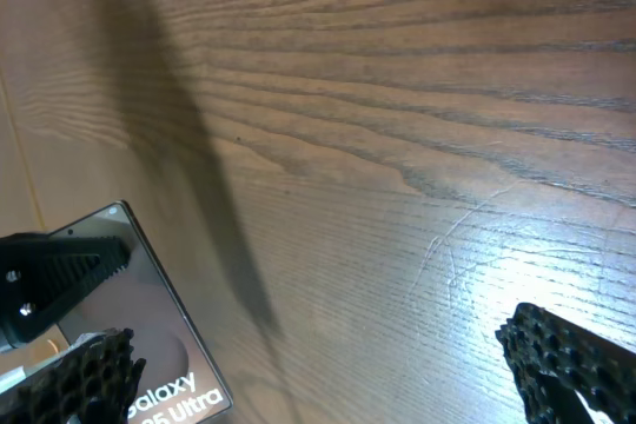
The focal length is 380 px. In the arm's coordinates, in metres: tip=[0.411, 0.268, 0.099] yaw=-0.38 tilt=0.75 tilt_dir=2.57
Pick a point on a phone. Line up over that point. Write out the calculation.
Phone: pixel (134, 302)
Going straight down, the gripper lands at: (466, 238)
Error right in the picture ≈ -0.181 m
Error up in the picture ≈ -0.072 m
Picture right, in the arm's axes = (cos(yaw), sin(yaw)) = (cos(-0.38), sin(-0.38)) = (0.929, -0.371)
Picture up, in the arm's axes = (-sin(yaw), cos(yaw)) = (0.371, 0.929)
Move = error right × picture right + error up × picture up = -0.181 × (0.929, -0.371) + (-0.072) × (0.371, 0.929) = (-0.195, 0.000) m
Target = tip + move = (0.411, 0.268) + (-0.195, 0.000) = (0.216, 0.268) m
Distance to move = √((-0.195)² + 0.000²) = 0.195 m
Already lined up (within 0.02 m)? 0.195 ≥ 0.02, so no
